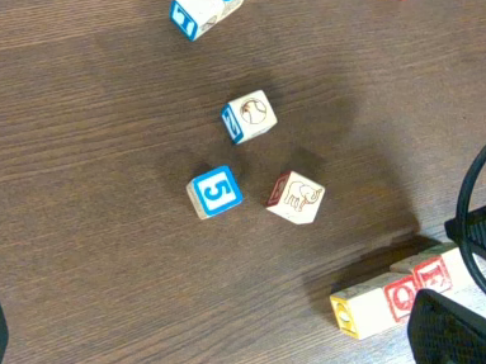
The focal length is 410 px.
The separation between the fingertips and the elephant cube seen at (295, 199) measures 22.9 centimeters.
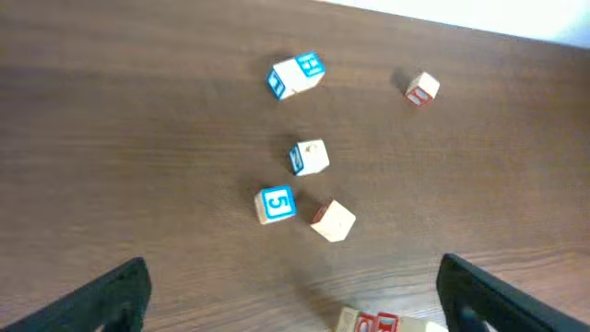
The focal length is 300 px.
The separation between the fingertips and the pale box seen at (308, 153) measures 23.4 centimeters.
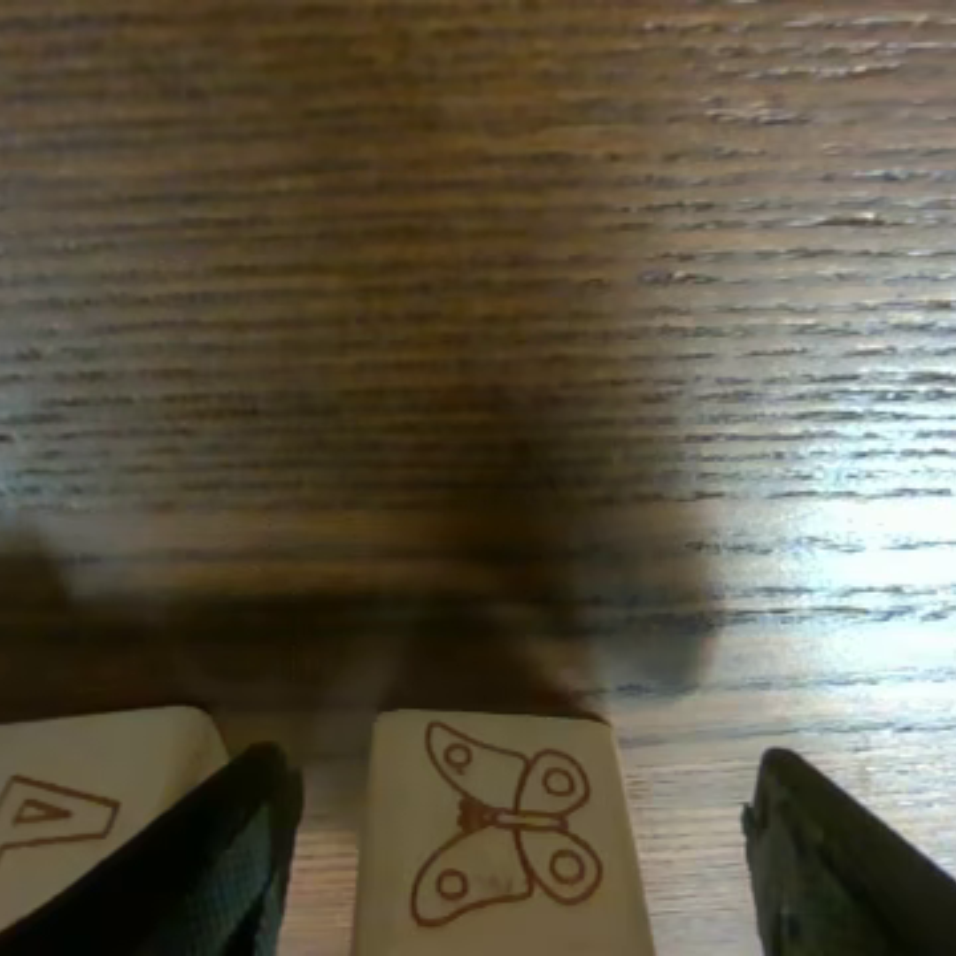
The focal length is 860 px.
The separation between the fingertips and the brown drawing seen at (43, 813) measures 4.9 centimeters.
